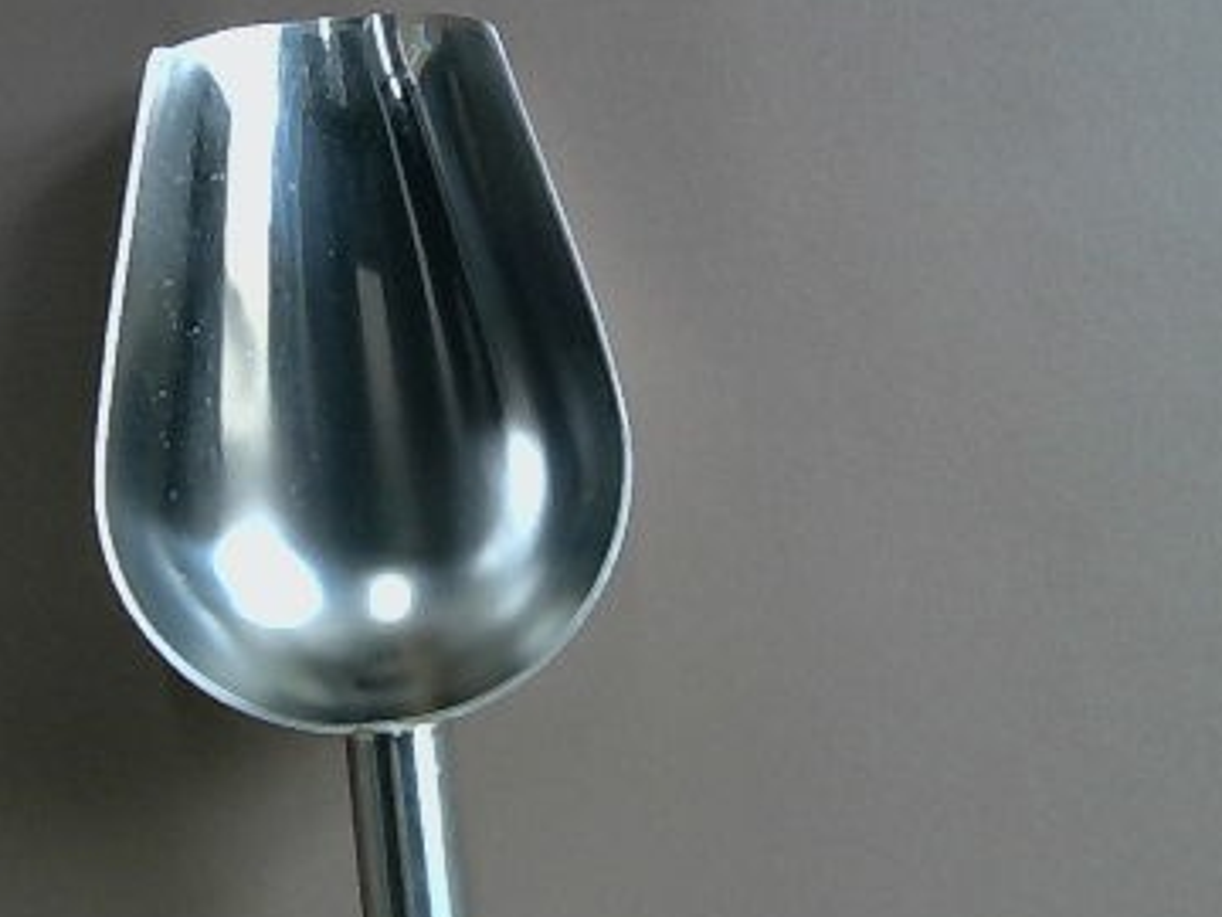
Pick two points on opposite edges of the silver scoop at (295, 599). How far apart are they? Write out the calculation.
Real span ≈ 8.3 cm
Edges: (123, 599), (595, 599)
Apparent span = 595 - 123 = 472 px
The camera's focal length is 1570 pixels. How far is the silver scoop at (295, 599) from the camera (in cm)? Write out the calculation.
Depth = focal length · real span / apparent span = 1570 · 8.3 / 472 = 27.6 cm
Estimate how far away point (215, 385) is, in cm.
29.3
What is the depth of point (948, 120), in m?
0.33
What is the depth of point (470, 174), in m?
0.31
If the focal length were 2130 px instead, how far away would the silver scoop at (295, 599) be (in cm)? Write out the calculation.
Depth = focal length · real span / apparent span = 2130 · 8.3 / 472 = 37.5 cm
